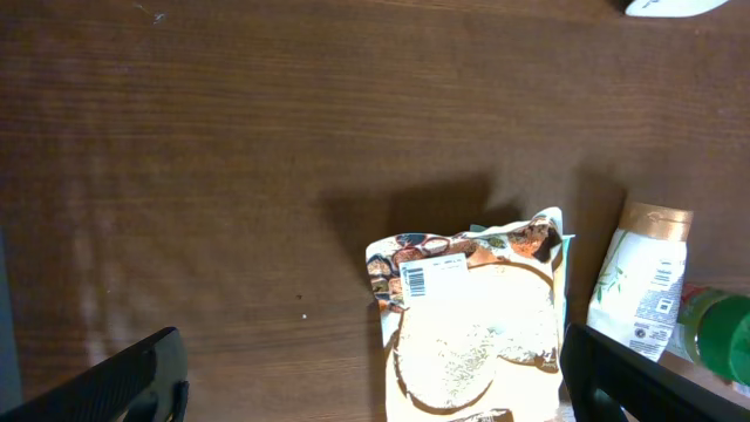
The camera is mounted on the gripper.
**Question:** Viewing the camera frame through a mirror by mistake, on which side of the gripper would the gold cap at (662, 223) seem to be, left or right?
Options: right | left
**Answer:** left

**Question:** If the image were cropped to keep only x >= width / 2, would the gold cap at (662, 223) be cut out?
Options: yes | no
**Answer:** no

